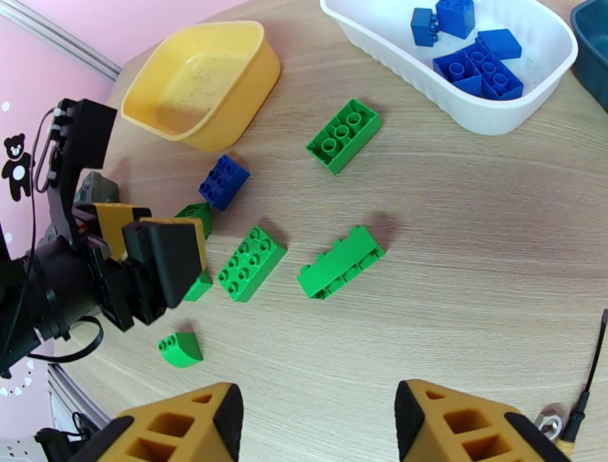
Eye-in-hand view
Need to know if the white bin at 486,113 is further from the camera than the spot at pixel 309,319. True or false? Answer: False.
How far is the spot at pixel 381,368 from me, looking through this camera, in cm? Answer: 22.9
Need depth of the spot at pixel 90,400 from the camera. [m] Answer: 0.380
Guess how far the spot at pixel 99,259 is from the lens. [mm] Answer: 156
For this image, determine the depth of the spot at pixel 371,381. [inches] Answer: 9.0
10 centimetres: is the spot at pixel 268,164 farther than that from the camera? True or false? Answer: True.
